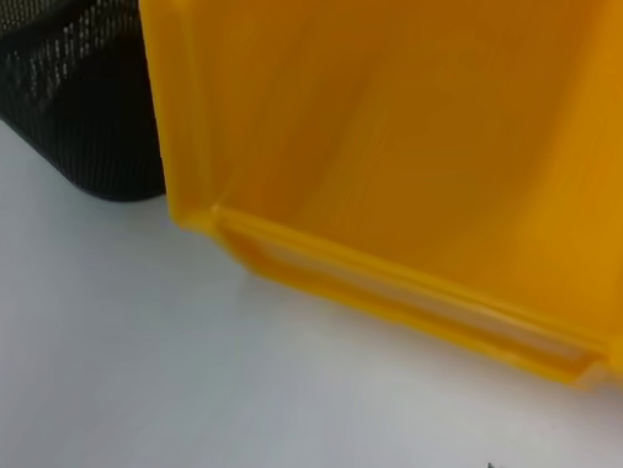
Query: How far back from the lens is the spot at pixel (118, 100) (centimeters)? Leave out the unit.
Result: 24.6
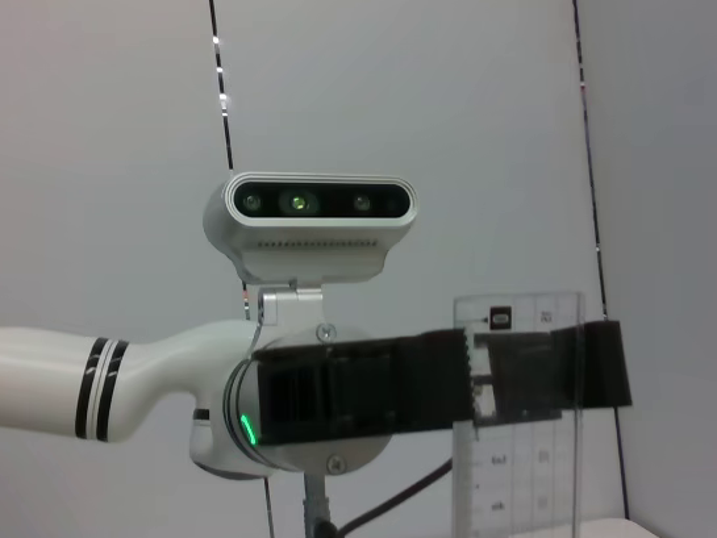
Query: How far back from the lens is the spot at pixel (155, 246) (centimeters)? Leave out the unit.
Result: 82.9
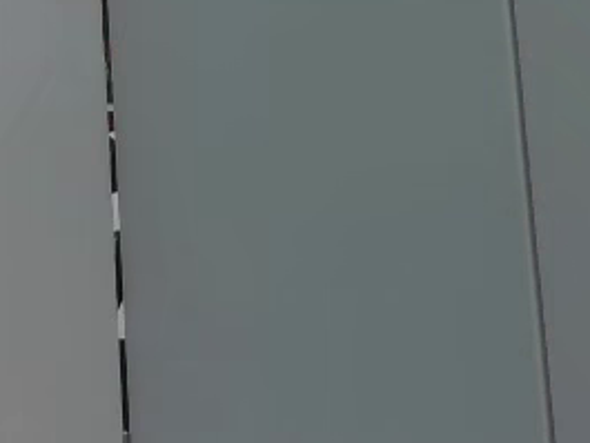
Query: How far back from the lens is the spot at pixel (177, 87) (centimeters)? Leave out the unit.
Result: 82.8
